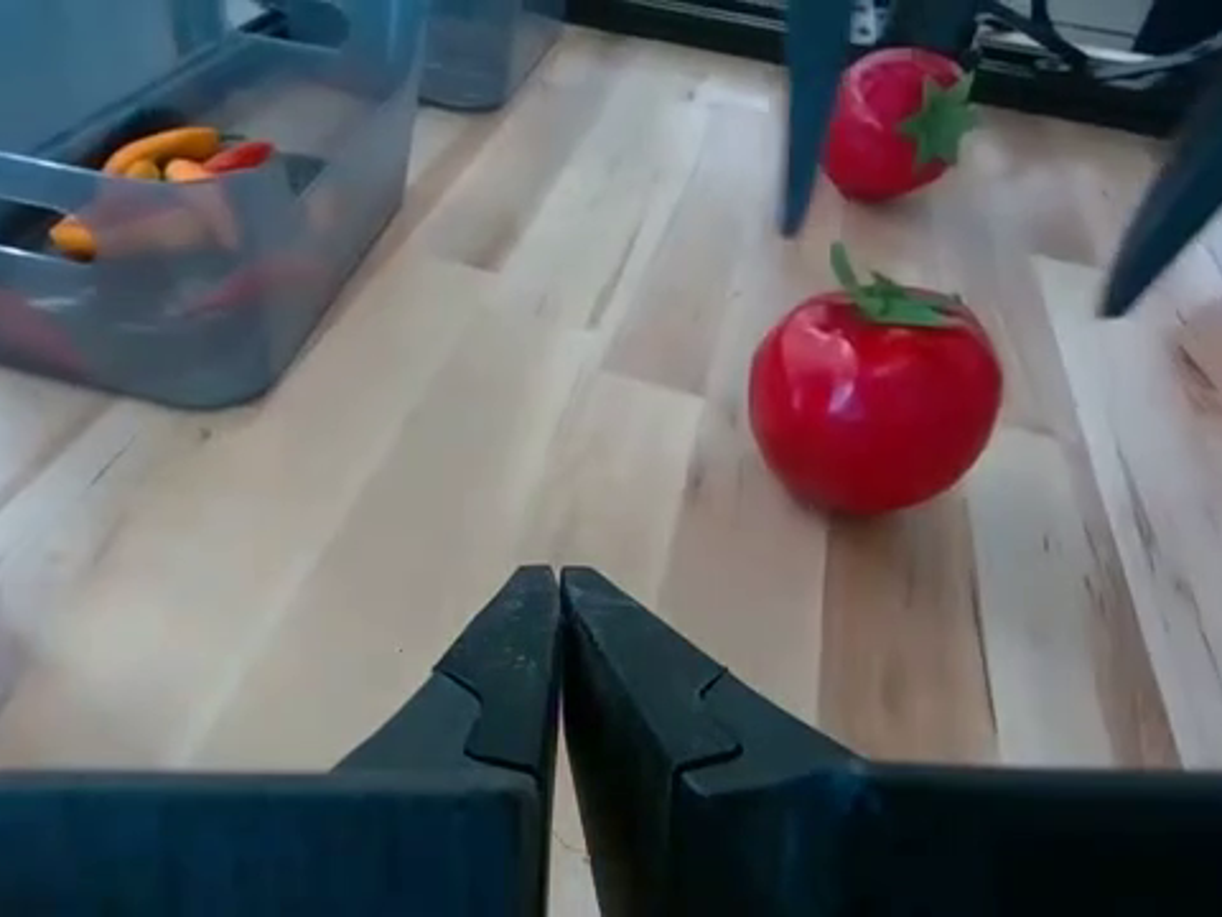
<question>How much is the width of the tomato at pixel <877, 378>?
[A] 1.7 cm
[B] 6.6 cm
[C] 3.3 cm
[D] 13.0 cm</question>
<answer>[B]</answer>
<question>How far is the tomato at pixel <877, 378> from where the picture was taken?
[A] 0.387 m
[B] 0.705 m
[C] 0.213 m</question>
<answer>[C]</answer>
